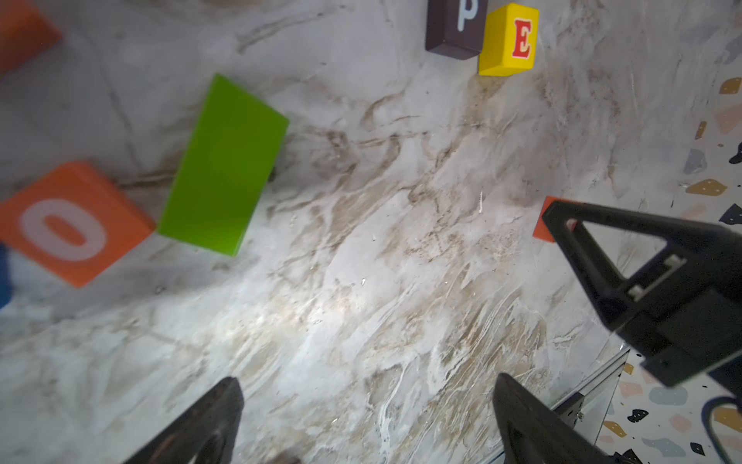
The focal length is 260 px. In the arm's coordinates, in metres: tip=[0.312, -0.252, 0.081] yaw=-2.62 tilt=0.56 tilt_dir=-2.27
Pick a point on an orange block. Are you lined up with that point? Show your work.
Orange block: pixel (70, 221)
Going straight down, the gripper lands at: (308, 302)
Error right in the image ≈ -0.080 m
Error up in the image ≈ 0.057 m
Image right, in the arm's axes = (cos(yaw), sin(yaw)) = (cos(-2.62), sin(-2.62)) = (-0.867, -0.498)
Image up, in the arm's axes = (-sin(yaw), cos(yaw)) = (0.498, -0.867)
Move = error right × image right + error up × image up = -0.080 × (-0.867, -0.498) + 0.057 × (0.498, -0.867) = (0.098, -0.010) m
Goal = tip + move = (0.312, -0.252) + (0.098, -0.010) = (0.410, -0.262) m
Distance to move = √(0.098² + (-0.010)²) = 0.099 m
Lined up (within 0.02 m)? 0.099 ≥ 0.02, so no
